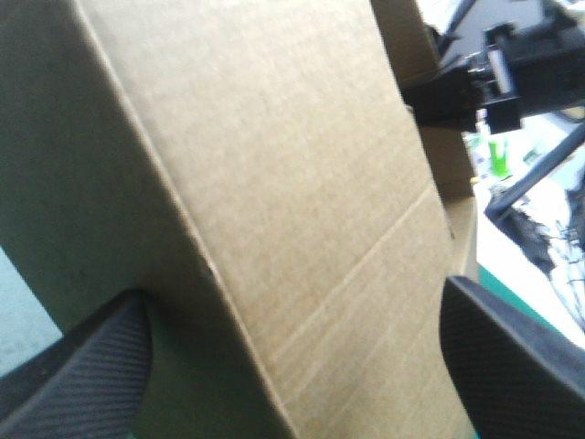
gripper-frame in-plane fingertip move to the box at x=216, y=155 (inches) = 0.8 left, 1.7 up
